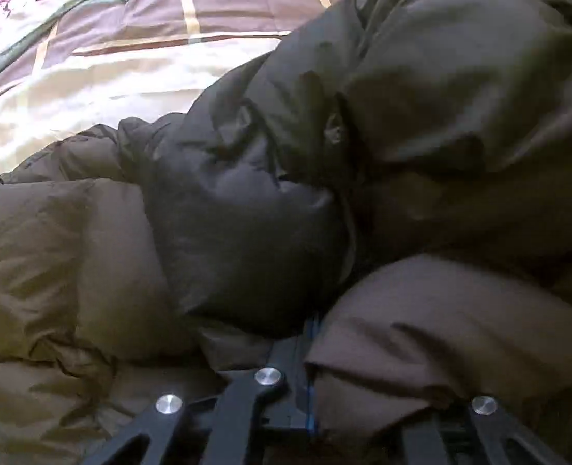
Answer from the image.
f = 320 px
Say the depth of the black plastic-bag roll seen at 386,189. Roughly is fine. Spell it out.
no black plastic-bag roll in this image

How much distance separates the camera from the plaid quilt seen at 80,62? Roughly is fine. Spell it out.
twenty-six centimetres

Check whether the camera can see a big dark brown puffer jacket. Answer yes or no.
yes

